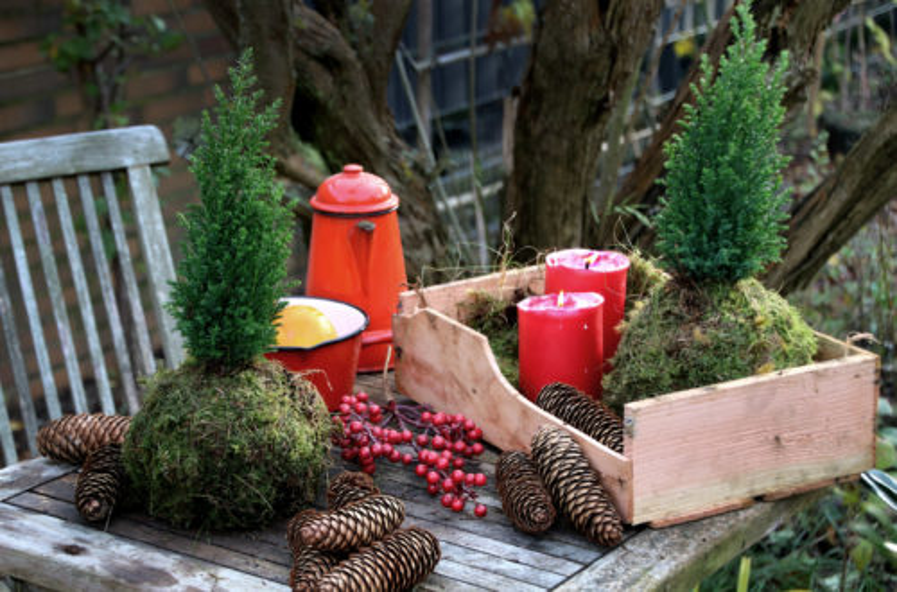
(1) Out of the wooden crate seen at (659, 429) and the moss ball seen at (705, 339), which has the greater longest dimension? Use a full sentence.
Solution: Of the wooden crate seen at (659, 429) and the moss ball seen at (705, 339), the one you would call bigger is the wooden crate.
(2) Figure out the length of the red enamel coffee pot seen at (359, 253). A rough figure will do. Use a full sentence.
Solution: In real life, the red enamel coffee pot seen at (359, 253) is about 0.2 meters long.
(3) What distance is the pine cone seen at (574, 485) from the camera at? A rough figure will do. Use a full sentence.
Solution: The distance from the camera to the pine cone seen at (574, 485) is 1.3 meters.
(4) Of the red enamel coffee pot seen at (359, 253) and the wooden crate seen at (659, 429), which is a longer way from the camera? Use a full sentence.
Solution: Of the red enamel coffee pot seen at (359, 253) and the wooden crate seen at (659, 429), the one farther from the camera is the red enamel coffee pot.
